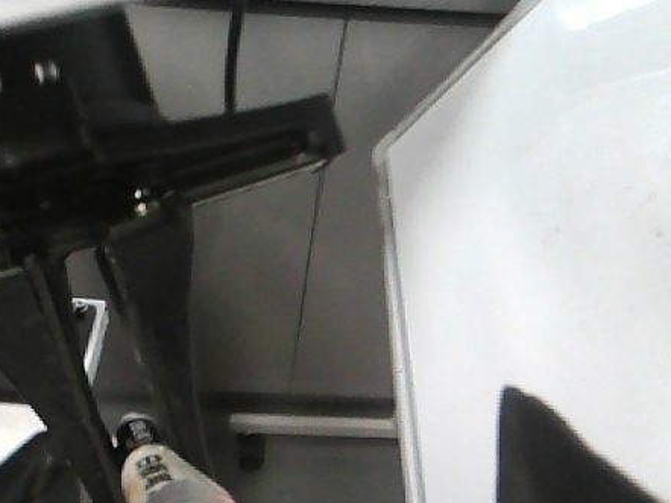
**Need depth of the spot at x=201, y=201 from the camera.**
20.2 centimeters

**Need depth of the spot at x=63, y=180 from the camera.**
16.9 centimeters

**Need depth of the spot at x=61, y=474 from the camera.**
10.1 centimeters

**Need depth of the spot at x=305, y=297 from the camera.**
104.9 centimeters

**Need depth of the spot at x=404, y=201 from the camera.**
71.7 centimeters

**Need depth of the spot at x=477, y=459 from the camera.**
50.2 centimeters

